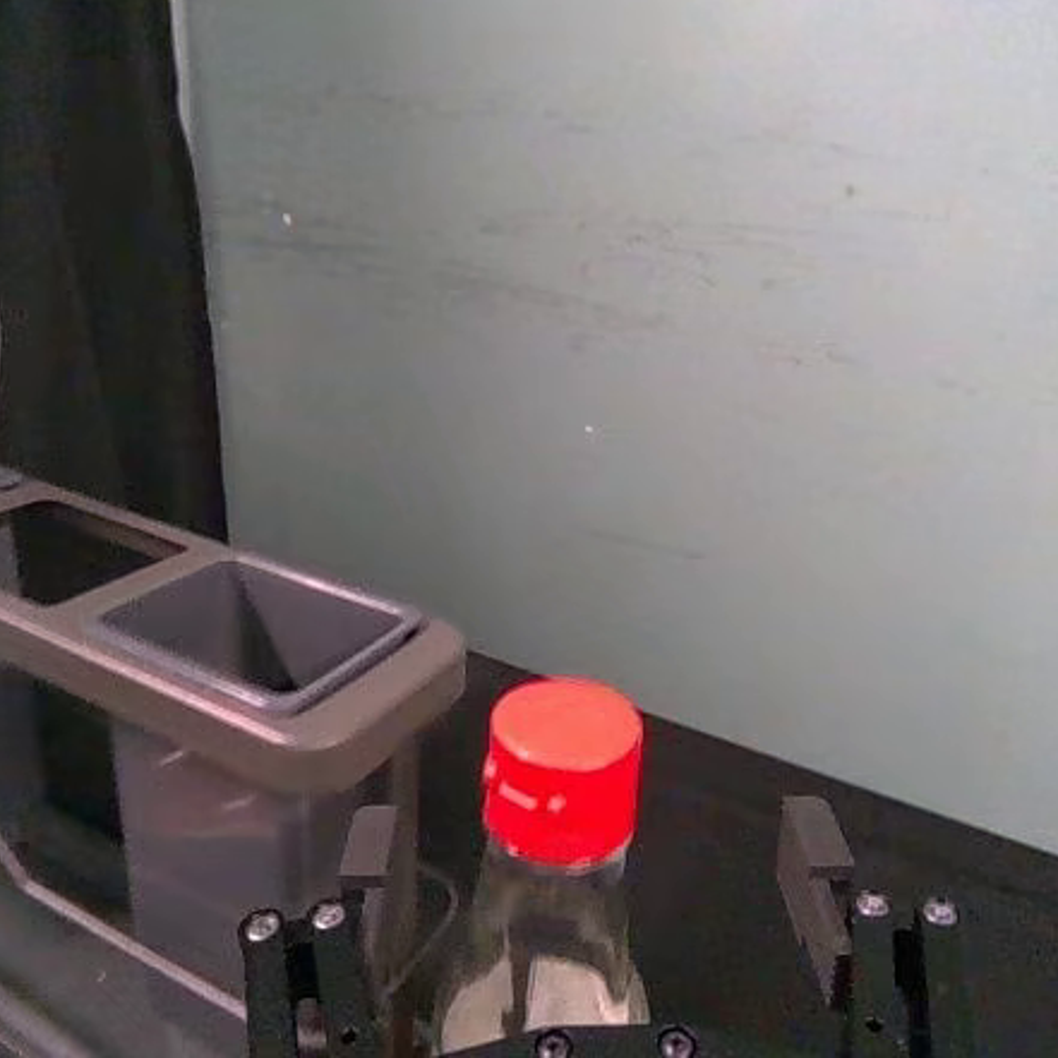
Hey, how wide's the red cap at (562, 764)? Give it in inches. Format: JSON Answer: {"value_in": 1.1}
